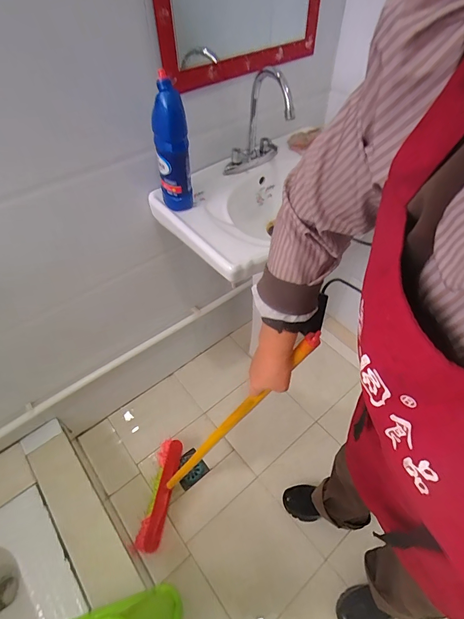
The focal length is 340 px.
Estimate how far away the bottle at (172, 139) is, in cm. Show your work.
Edge pixels: (161, 68), (180, 212)
Physical size ≈ 31.2 cm
Size in the image = sqrt((180 - 161)^2 + (212 - 68)^2) = 145 px
Distance from the camera = focal length * physical size / size in the image = 340 * 31.2 / 145 = 73.2 cm
